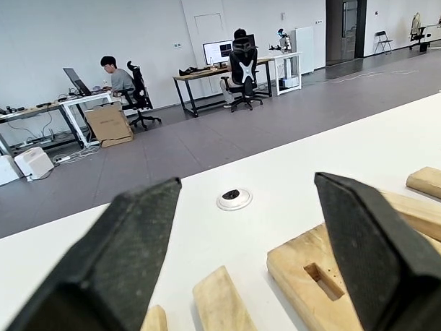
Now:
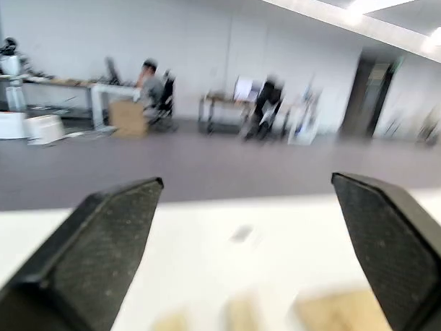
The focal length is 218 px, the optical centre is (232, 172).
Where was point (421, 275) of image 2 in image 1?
on the gripper
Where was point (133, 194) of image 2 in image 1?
on the gripper
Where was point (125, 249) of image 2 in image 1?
on the gripper
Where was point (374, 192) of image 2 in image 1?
on the gripper
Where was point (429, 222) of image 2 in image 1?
on the gripper
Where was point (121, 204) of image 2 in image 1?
on the gripper
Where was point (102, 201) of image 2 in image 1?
on the gripper
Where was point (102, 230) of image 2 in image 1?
on the gripper
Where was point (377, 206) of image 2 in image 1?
on the gripper
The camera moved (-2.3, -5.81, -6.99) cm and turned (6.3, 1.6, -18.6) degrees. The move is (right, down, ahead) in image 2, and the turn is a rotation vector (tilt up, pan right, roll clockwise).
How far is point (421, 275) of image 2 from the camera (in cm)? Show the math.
In image 1: it moves with the camera, so can't triangulate
Depth ~ 5.0 cm
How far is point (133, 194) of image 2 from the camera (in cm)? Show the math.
In image 1: it moves with the camera, so can't triangulate
Depth ~ 7.4 cm
